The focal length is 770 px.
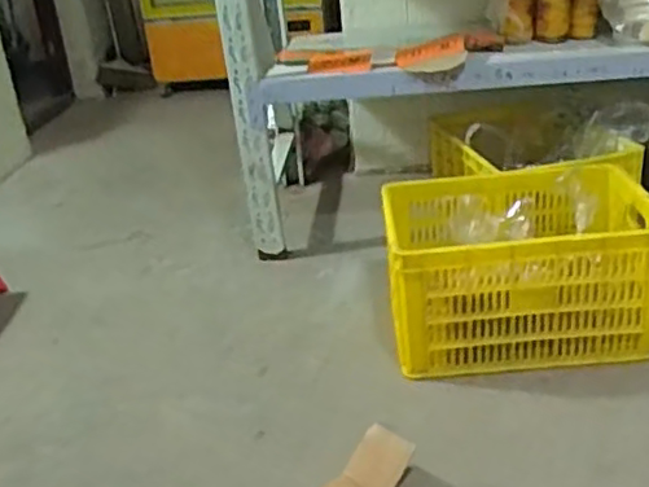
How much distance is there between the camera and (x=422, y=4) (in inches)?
91.76

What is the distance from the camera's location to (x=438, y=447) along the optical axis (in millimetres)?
1344

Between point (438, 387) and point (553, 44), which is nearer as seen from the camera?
point (438, 387)

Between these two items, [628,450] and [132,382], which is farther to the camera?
[132,382]

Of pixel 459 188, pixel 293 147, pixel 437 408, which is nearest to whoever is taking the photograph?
pixel 437 408

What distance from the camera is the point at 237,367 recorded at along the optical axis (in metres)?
1.540

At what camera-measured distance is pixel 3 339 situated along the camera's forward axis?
1787mm

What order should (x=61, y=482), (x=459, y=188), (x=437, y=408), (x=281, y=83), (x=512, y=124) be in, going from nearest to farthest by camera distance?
(x=61, y=482) < (x=437, y=408) < (x=459, y=188) < (x=281, y=83) < (x=512, y=124)

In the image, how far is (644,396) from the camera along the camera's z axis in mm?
1438

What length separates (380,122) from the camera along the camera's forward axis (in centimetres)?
254.2

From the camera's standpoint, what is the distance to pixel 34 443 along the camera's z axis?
1.390m

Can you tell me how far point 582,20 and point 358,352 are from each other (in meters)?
1.109

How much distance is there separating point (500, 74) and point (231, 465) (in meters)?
1.136

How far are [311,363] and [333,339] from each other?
3.43 inches

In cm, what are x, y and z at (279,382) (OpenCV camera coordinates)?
(-8.7, 26.9, 148.7)

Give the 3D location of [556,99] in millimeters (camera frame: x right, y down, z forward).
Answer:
(640, -399, 2115)

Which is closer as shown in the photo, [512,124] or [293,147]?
[512,124]

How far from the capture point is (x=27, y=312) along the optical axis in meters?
1.883

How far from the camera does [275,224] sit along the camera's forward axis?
79.80 inches

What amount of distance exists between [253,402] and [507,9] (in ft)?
4.026

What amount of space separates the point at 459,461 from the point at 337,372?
1.000 ft

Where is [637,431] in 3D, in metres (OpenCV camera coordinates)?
(0.554, 0.333, 1.352)

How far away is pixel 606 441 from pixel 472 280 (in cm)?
36.7
